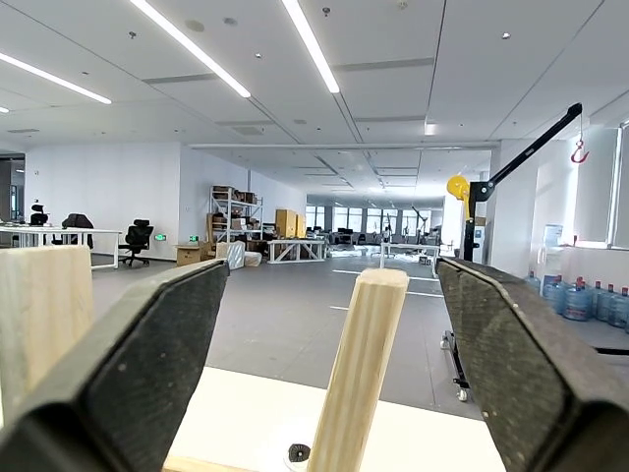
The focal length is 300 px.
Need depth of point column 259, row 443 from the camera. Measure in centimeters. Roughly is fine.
About 34 centimeters.
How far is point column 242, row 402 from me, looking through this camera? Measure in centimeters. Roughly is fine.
About 41 centimeters.
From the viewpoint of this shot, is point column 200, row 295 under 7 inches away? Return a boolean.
True
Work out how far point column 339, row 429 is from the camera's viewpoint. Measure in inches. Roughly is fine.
About 4 inches.
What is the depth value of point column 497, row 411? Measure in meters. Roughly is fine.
About 0.07 meters.
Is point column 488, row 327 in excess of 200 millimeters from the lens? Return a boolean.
False
